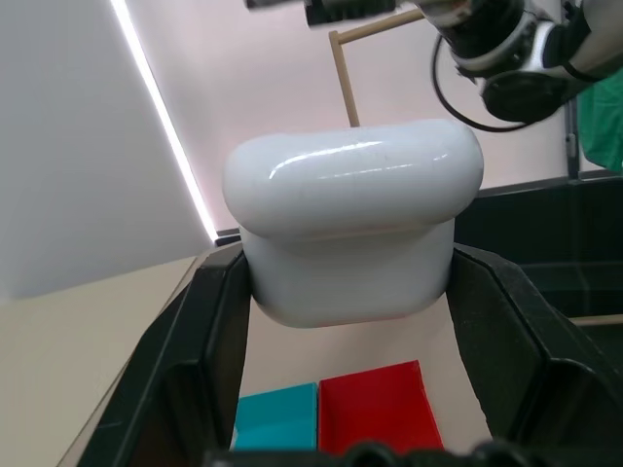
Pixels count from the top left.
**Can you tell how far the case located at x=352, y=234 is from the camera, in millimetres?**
About 77 millimetres

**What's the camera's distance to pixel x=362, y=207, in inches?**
About 2.8 inches

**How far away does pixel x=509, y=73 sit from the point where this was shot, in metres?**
About 0.290 metres

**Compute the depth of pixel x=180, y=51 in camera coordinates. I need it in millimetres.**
About 857 millimetres

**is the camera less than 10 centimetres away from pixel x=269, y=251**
Yes

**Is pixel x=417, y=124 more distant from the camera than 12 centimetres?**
No

